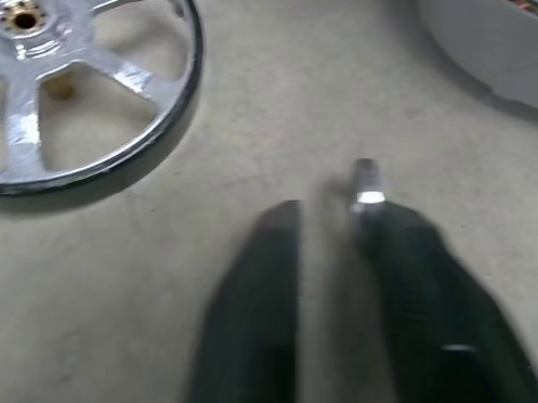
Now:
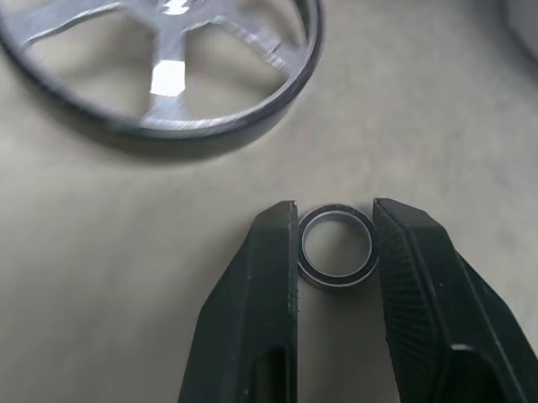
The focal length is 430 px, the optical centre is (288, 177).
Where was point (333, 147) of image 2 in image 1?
[226, 178]
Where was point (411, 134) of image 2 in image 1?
[311, 155]
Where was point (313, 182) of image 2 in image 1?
[201, 218]
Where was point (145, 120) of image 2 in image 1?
out of view
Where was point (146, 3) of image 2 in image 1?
out of view
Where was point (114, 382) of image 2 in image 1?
out of view
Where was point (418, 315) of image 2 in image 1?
on the gripper
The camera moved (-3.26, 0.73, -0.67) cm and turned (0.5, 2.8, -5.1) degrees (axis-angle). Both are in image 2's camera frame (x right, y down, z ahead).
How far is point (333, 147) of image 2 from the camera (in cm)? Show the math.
Match in image 1: (226, 178)
Lens distortion: small
Corrected for the turn = (226, 178) rotated by (-0.5, -2.8, 5.1) degrees = (204, 175)
Disparity in x = 204 - 333 = -129 px
Pixels from centre = 204 - 288 = -84 px
Depth = (focal length · move right - pixels from centre · move ahead) / disparity = (430 · (-3.26) - (-84) · (-0.67)) / (-129) = (-1401.8 - 56.28) / (-129) = -1458.08 / (-129) = 11.3 cm
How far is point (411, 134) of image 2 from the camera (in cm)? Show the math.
Match in image 1: (311, 155)
Lens distortion: small
Corrected for the turn = (311, 155) rotated by (-0.5, -2.8, 5.1) degrees = (292, 160)
Disparity in x = 292 - 411 = -119 px
Pixels from centre = 292 - 288 = 4 px
Depth = (focal length · move right - pixels from centre · move ahead) / disparity = (430 · (-3.26) - 4 · (-0.67)) / (-119) = (-1401.8 - (-2.68)) / (-119) = -1399.12 / (-119) = 11.8 cm
